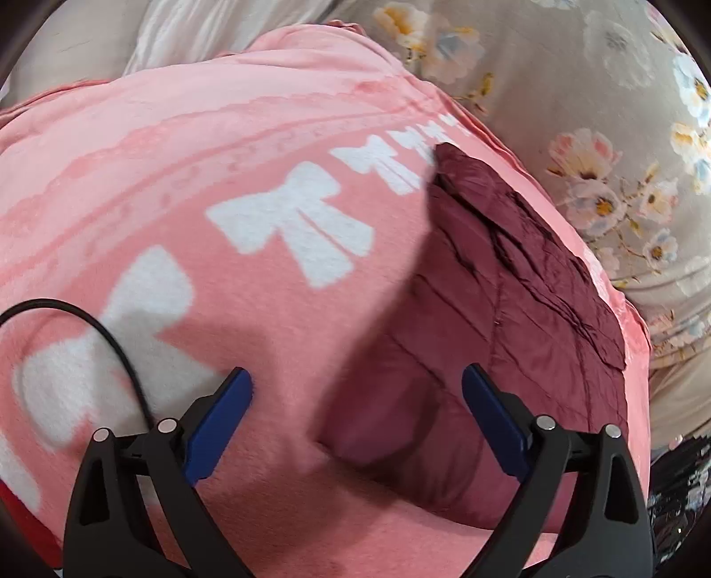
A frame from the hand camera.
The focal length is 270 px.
Which of the pink blanket @ (x=187, y=187) and pixel (x=495, y=150) is at the greater distance from the camera? -> pixel (x=495, y=150)
How far is the dark red quilted garment @ (x=498, y=320) from where the picture was taken (cm)? Digits only. -> 18.8
Given 14 cm, is pixel (x=221, y=465) nearer the camera than that? Answer yes or no. -> yes
Estimate the real-world distance between the dark red quilted garment @ (x=498, y=320) and the pink blanket @ (x=187, y=187). Report lengths in cm. Digits only. -> 23.9
